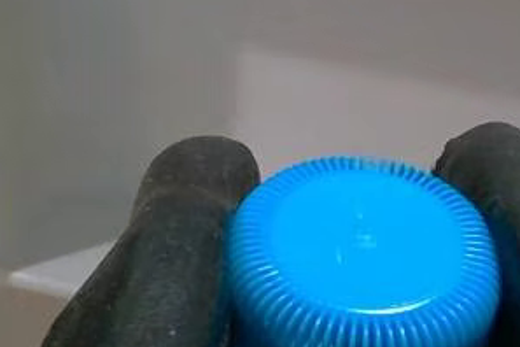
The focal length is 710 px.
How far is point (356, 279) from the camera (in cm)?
6.9
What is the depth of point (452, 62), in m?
0.274
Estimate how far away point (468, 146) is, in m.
0.091
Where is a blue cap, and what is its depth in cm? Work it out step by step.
Location: (365, 272)
Edges: (233, 302), (496, 302)
Size in pixels = 496 - 233 = 263 px
Physical size ~ 2.6 cm
Distance = focal length * physical size / size in pixels = 710 * 2.6 / 263 = 7.0 cm
